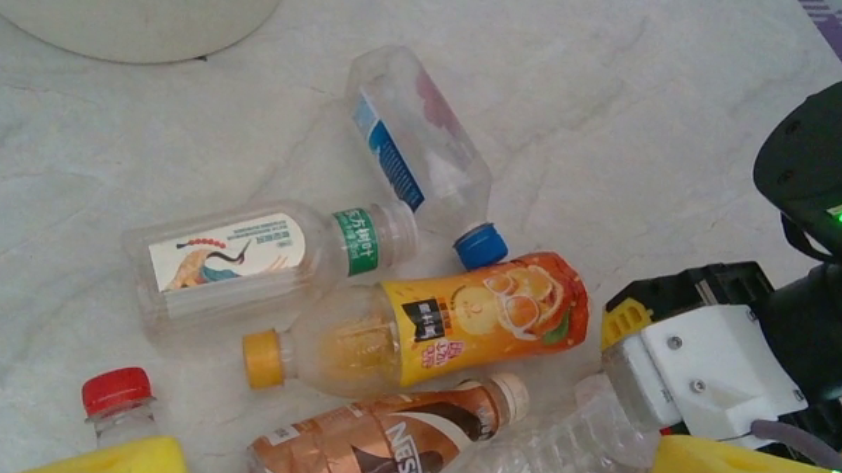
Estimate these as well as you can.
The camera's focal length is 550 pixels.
Looking from the camera, where would a wedge on the red cap seen at column 111, row 389 stop it from drifting sideways into the orange-juice bottle seen at column 371, row 340, right or left? -> right
Pulling a string tight with the orange-juice bottle seen at column 371, row 340 as the anchor and the red cap seen at column 111, row 389 as the far end, which way does it stretch in the image, left or right? -> left
